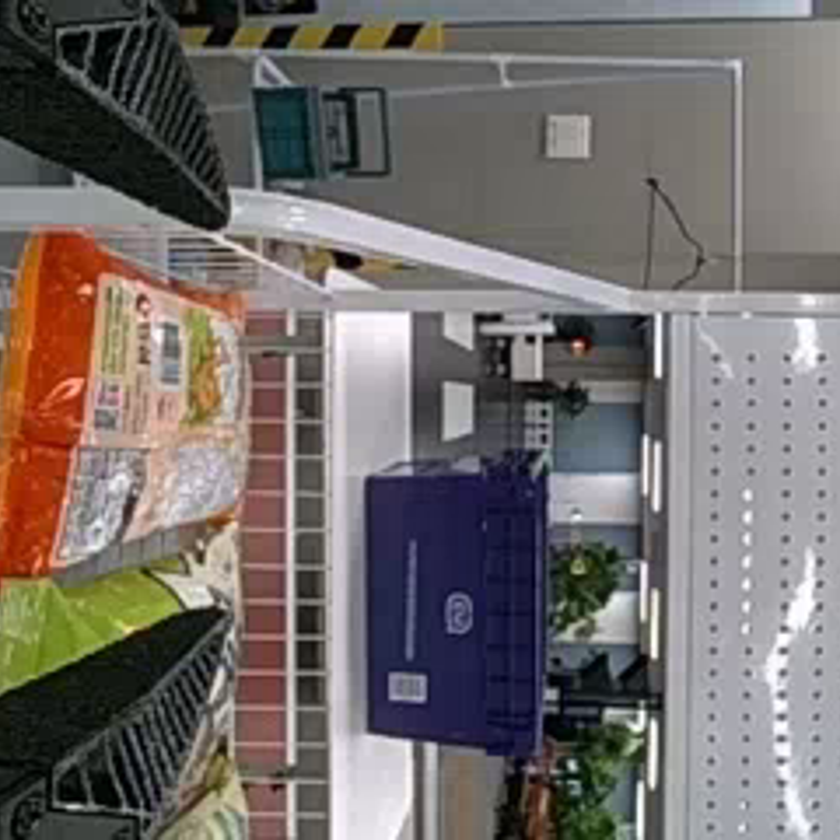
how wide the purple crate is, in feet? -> 1.1 ft
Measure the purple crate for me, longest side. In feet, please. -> 1.7 ft
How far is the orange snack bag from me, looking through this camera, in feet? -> 1.0 ft
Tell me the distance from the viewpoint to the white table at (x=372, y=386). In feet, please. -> 4.8 ft
